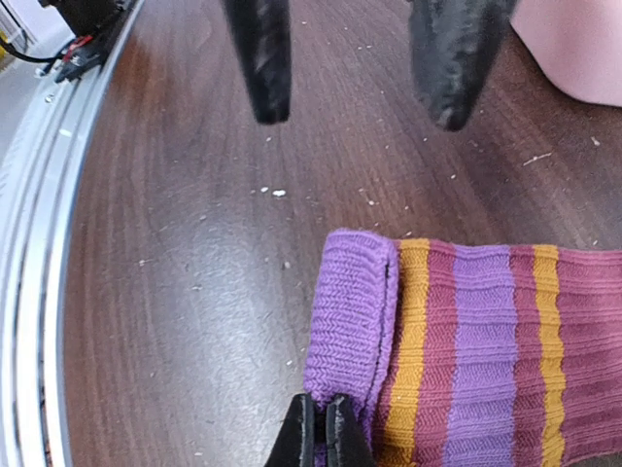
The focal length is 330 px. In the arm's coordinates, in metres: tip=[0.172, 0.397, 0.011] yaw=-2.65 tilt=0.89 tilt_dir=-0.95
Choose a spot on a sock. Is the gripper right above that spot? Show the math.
Sock: pixel (501, 372)
Where the gripper would land: (324, 406)
Offset right in the picture ~ 0.057 m
Offset up in the picture ~ 0.006 m
Picture right, in the arm's axes = (cos(yaw), sin(yaw)) = (cos(-2.65), sin(-2.65)) = (-0.882, -0.472)
Picture up, in the arm's axes = (-sin(yaw), cos(yaw)) = (0.472, -0.882)
Move = offset right * picture right + offset up * picture up = 0.057 * (-0.882, -0.472) + 0.006 * (0.472, -0.882) = (-0.047, -0.032) m
New position = tip + move = (0.172, 0.397) + (-0.047, -0.032) = (0.125, 0.365) m
Length of the move = sqrt((-0.047)**2 + (-0.032)**2) = 0.057 m
Lined up (within 0.02 m)? 0.057 >= 0.02, so no
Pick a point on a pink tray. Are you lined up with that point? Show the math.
Pink tray: pixel (573, 36)
Where the gripper would land: (324, 406)
Offset right in the picture ~ 0.127 m
Offset up in the picture ~ 0.132 m
Picture right, in the arm's axes = (cos(yaw), sin(yaw)) = (cos(-2.65), sin(-2.65)) = (-0.882, -0.472)
Picture up, in the arm's axes = (-sin(yaw), cos(yaw)) = (0.472, -0.882)
Move = offset right * picture right + offset up * picture up = 0.127 * (-0.882, -0.472) + 0.132 * (0.472, -0.882) = (-0.050, -0.176) m
New position = tip + move = (0.172, 0.397) + (-0.050, -0.176) = (0.122, 0.221) m
Length of the move = sqrt((-0.050)**2 + (-0.176)**2) = 0.183 m
Lined up (within 0.02 m)? 0.183 >= 0.02, so no
